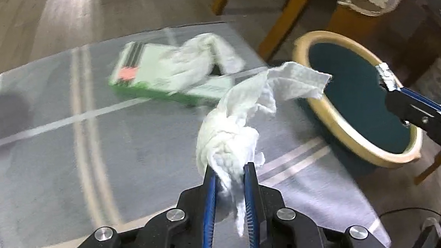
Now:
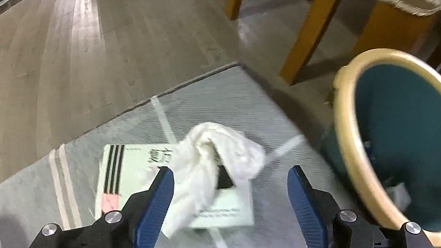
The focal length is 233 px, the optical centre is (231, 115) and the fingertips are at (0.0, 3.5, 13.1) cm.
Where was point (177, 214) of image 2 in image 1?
[180, 80]
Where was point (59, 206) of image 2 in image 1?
[74, 82]
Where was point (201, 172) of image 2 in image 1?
[202, 58]
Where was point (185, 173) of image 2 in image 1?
[192, 56]
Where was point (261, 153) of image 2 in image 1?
[241, 61]
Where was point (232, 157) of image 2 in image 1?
[224, 55]
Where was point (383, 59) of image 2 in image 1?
[332, 39]
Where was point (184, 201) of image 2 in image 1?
[186, 73]
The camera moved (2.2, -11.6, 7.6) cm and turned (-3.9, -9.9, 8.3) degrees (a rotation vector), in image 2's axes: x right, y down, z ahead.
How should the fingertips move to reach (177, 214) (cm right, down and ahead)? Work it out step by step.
In image 1: (180, 80)
Lens distortion: large, but it mostly cancels out here
With the camera's turn undone = (180, 80) rotated by (3.9, 9.9, -8.3) degrees = (215, 69)
Disparity in y = 69 - 214 = -145 px
Pixels from centre = 69 - 115 = -46 px
Depth = (focal length · move down - pixels from centre · move ahead) / disparity = (233 · (-11.6) - (-46) · 7.6) / (-145) = (-2702.8 - (-349.6)) / (-145) = -2353.2 / (-145) = 16.2 cm
Right of the camera ≈ -4.1 cm
Down from the camera ≈ 7.5 cm
From the fingertips = (right, down, depth) - fingertips = (-4.1, 7.5, 16.2) - (0.0, 3.5, 13.1) = (-4.1, 4.0, 3.1) cm
Between the fingers? no
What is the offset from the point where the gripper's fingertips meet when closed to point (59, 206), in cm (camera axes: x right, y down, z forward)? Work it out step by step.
In image 1: (74, 82)
Lens distortion: too large to triangulate
Estimated depth ≈ 16.4 cm
Right of the camera ≈ -16.3 cm
Down from the camera ≈ 8.7 cm
From the fingertips = (right, down, depth) - fingertips = (-16.3, 8.7, 16.4) - (0.0, 3.5, 13.1) = (-16.3, 5.2, 3.3) cm
Between the fingers? no
